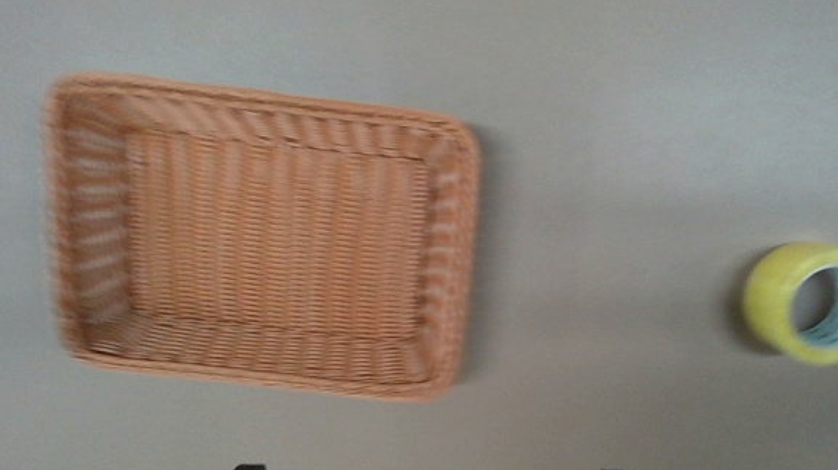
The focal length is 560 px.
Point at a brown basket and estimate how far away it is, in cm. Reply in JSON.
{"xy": [250, 237], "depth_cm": 51.9}
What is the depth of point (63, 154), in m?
0.448
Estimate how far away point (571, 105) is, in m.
0.506
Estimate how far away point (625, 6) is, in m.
0.490
